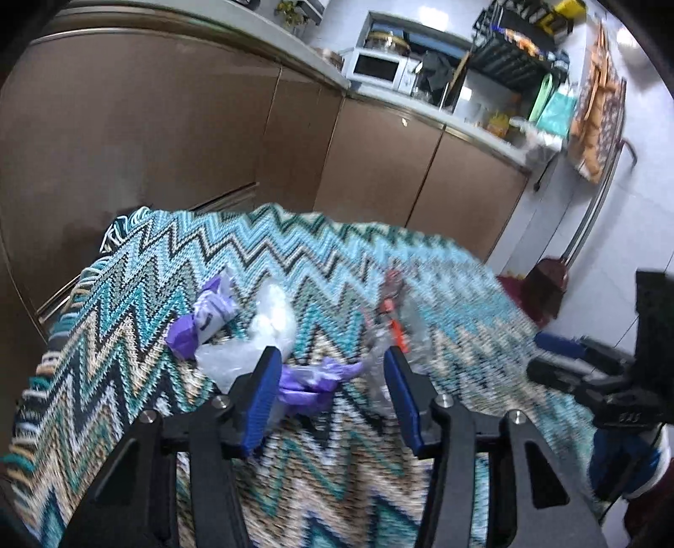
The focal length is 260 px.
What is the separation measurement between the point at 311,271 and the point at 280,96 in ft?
1.646

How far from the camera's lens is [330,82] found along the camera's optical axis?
27.84 inches

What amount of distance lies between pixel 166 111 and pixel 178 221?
6.54 inches

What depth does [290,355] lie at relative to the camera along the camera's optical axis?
0.624ft

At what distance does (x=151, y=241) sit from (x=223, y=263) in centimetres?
10.0

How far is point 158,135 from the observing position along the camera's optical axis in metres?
0.254

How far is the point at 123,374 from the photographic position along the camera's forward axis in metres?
0.125

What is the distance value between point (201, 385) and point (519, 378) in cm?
31.7

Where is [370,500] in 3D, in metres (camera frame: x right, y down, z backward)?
(0.023, 0.132, -0.115)

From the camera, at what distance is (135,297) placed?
0.179 m

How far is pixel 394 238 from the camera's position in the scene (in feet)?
1.328

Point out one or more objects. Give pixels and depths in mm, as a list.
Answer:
- smaller purple wrappers (311, 379): 137 mm

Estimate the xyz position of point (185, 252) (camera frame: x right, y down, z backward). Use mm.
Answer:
(-161, -34, -246)

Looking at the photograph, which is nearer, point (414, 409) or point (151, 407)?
point (414, 409)

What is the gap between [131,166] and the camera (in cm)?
23.6

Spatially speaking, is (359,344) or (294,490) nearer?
(294,490)

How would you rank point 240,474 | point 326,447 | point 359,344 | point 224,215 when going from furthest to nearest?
point 224,215
point 359,344
point 326,447
point 240,474

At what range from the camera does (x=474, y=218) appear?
3.438 ft
